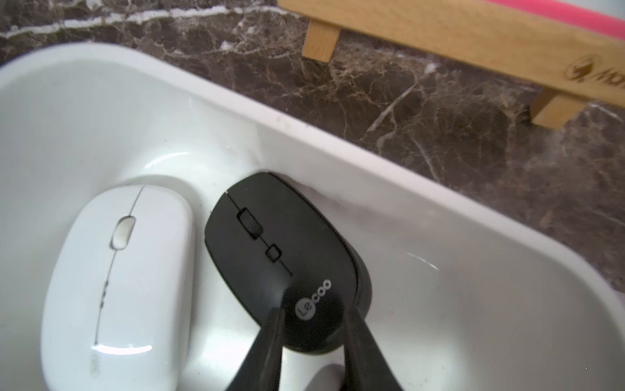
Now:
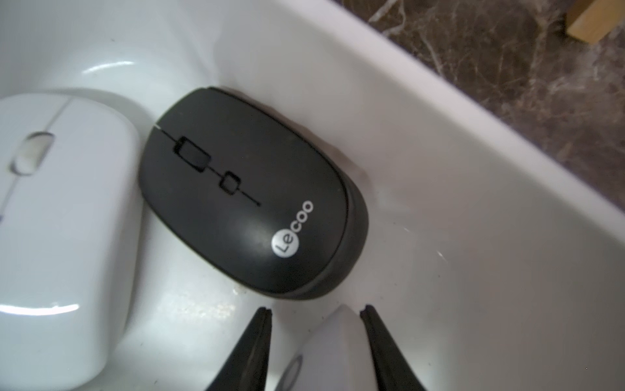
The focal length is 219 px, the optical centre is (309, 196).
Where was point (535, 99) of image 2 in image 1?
[513, 177]
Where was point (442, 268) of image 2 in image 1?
[449, 331]
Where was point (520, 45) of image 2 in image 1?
[494, 135]
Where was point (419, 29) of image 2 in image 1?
[408, 132]
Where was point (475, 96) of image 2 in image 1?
[461, 180]
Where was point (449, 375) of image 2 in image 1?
out of view
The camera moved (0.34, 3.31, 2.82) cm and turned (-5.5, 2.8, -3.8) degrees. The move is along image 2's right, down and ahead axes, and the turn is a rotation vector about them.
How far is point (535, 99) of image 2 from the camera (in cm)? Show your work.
Same point in image 1: (513, 177)
Lens distortion: small, but non-square pixels can throw off triangulation
Estimated depth: about 12.1 cm
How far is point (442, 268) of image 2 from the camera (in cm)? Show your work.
Same point in image 1: (449, 331)
Lens distortion: small, but non-square pixels can throw off triangulation
Estimated depth: about 11.7 cm
